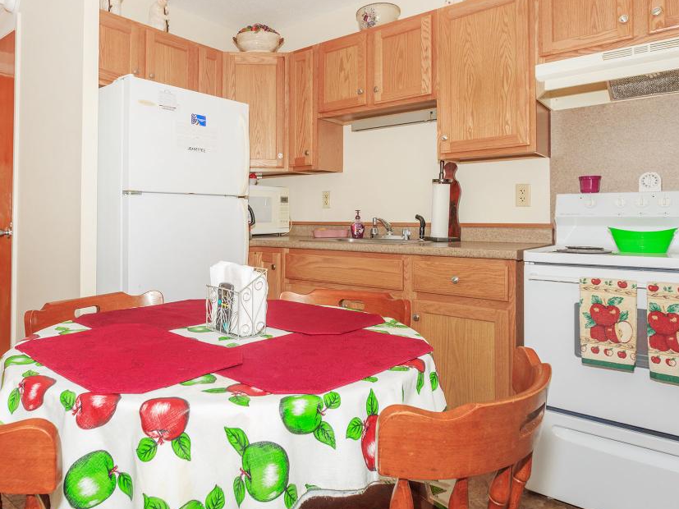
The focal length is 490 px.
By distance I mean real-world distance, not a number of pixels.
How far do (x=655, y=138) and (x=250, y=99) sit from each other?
2282 millimetres

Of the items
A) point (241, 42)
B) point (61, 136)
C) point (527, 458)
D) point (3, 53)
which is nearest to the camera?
point (527, 458)

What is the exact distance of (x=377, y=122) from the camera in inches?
125

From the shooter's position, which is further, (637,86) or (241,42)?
(241,42)

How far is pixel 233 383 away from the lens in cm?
81

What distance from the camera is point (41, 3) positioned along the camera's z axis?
231 centimetres

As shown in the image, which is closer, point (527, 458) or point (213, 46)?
point (527, 458)

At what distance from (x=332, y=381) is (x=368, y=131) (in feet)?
8.82

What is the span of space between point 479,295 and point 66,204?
1.97 metres

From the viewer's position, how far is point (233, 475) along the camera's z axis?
719 millimetres

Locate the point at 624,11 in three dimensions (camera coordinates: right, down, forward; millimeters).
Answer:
(1202, -1044, 2198)

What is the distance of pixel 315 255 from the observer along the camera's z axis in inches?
109

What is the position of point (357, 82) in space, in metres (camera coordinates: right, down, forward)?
(0.10, -1.06, 2.97)

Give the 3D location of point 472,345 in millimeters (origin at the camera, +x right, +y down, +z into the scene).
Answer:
(583, 402, 2302)

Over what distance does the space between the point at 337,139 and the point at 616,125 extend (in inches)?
64.0

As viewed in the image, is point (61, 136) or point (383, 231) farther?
point (383, 231)

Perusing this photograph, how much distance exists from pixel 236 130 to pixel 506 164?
4.94ft

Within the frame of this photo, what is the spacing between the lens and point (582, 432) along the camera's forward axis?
6.24 feet

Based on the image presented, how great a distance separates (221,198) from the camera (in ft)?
8.39

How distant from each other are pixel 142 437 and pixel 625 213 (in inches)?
88.9

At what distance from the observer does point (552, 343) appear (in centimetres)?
194

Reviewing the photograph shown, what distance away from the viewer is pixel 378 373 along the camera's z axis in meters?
0.90

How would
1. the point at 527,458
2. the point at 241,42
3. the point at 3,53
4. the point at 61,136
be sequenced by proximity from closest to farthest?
1. the point at 527,458
2. the point at 61,136
3. the point at 3,53
4. the point at 241,42
